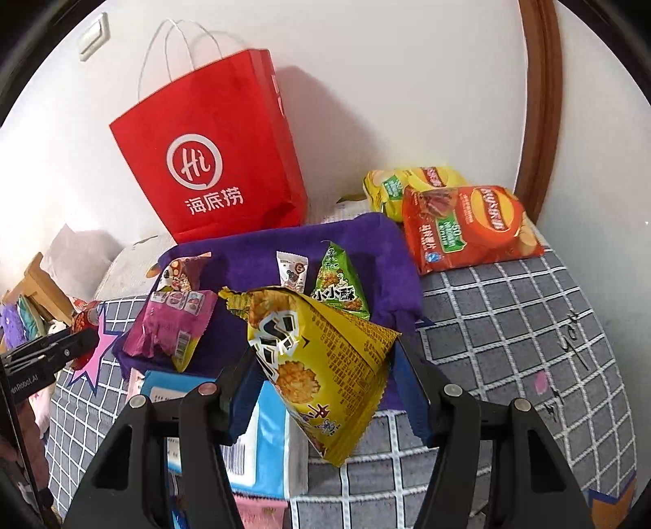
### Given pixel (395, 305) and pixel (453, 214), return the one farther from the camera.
pixel (453, 214)

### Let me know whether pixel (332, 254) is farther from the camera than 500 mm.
no

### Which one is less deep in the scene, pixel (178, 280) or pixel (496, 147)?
pixel (178, 280)

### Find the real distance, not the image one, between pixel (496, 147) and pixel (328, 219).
370 mm

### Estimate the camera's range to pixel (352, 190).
438 mm

